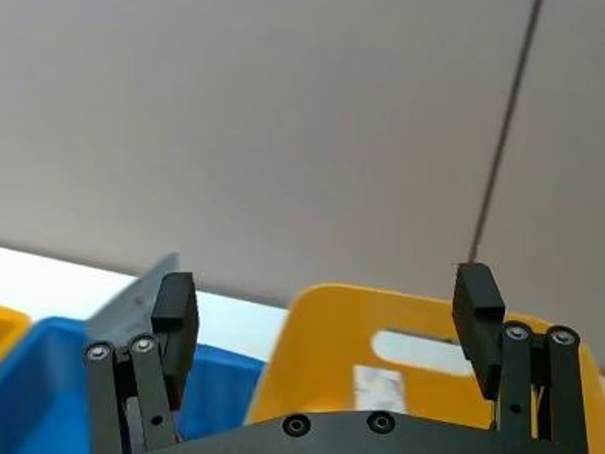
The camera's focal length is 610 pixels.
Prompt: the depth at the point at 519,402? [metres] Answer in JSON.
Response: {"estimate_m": 0.135}

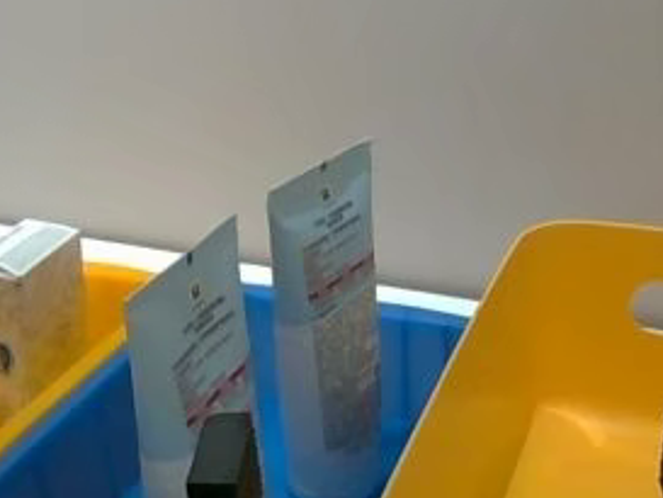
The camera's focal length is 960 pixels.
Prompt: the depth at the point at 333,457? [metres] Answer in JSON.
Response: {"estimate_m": 0.444}

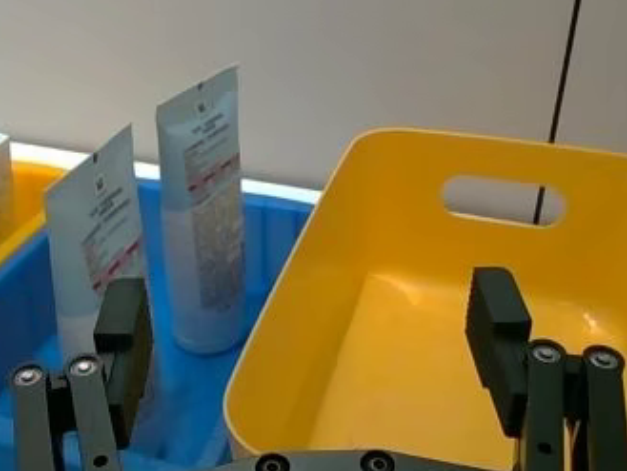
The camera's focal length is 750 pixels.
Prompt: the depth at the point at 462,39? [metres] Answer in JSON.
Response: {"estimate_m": 0.577}

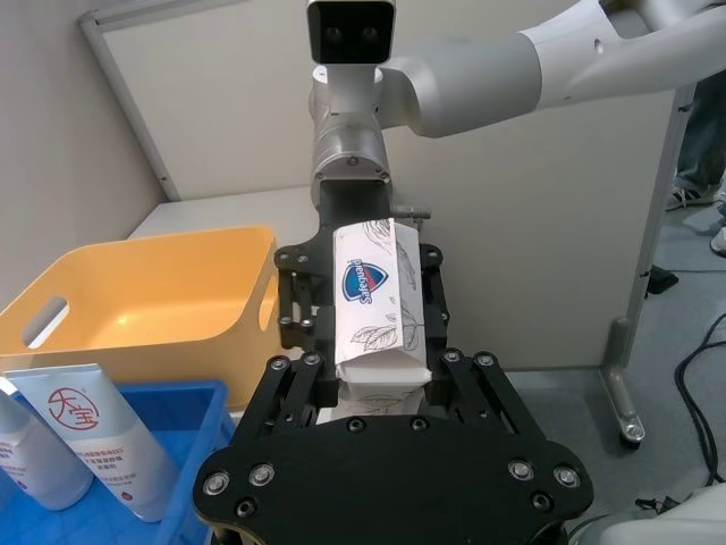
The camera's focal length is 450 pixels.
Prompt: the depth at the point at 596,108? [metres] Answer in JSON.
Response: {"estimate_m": 0.771}

